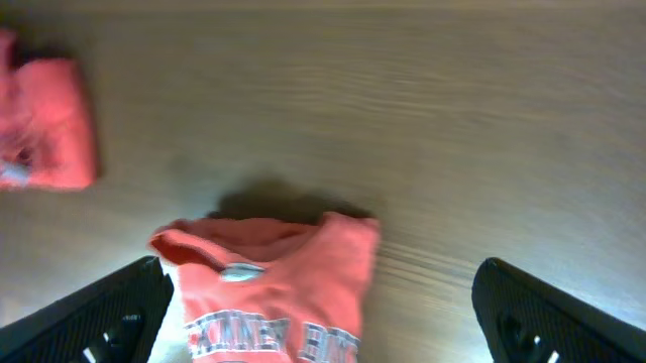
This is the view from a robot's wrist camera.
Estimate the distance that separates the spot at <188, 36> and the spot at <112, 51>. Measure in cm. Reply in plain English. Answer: distance from the spot at <188, 36> to the spot at <112, 51> is roughly 12.7 centimeters
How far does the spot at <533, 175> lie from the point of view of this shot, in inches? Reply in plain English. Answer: From the viewpoint of this photo, the spot at <533, 175> is 11.9 inches away.
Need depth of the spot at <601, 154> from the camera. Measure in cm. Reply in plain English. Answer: The distance between the lens and the spot at <601, 154> is 28.4 centimeters.
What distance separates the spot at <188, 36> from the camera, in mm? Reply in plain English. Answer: The range from the camera to the spot at <188, 36> is 404 millimeters.
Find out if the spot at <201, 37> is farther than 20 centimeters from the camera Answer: Yes
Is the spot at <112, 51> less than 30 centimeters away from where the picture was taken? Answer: No
